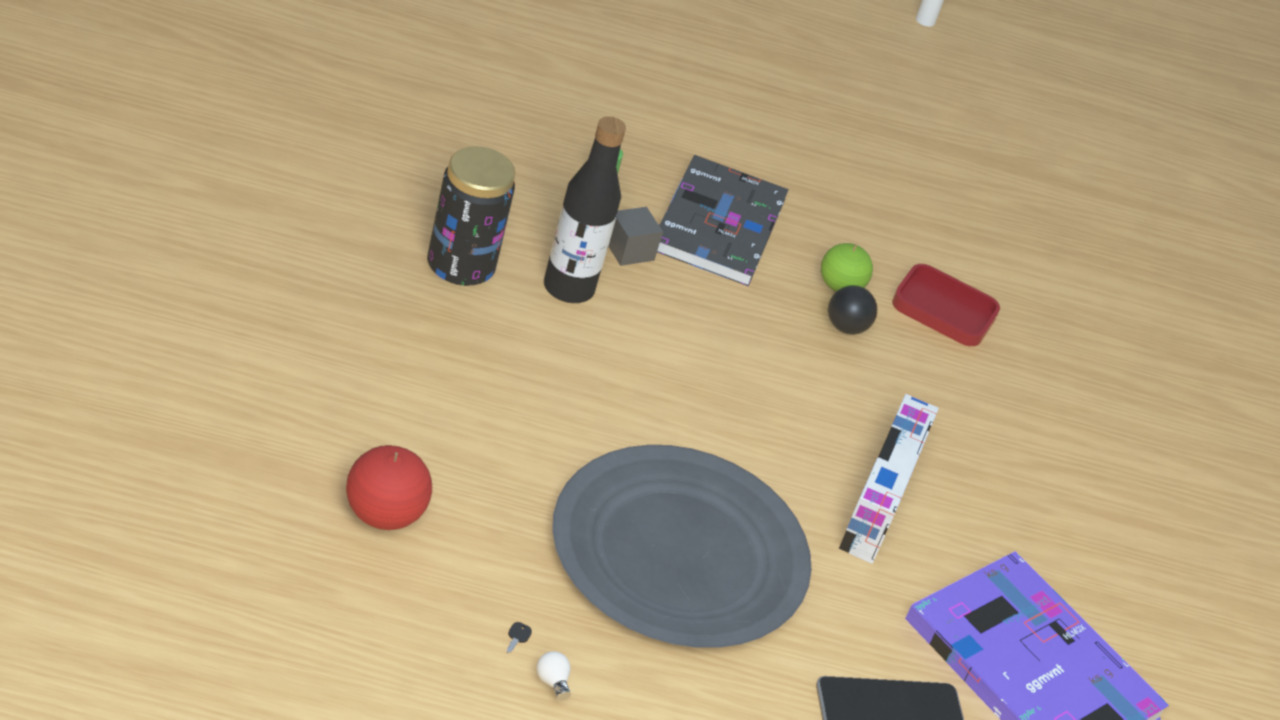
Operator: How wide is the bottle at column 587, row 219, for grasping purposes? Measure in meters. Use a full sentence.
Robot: The bottle at column 587, row 219 has a width of 0.06 m.
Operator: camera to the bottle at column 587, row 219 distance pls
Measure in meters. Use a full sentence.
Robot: The depth of the bottle at column 587, row 219 is 2.39 m.
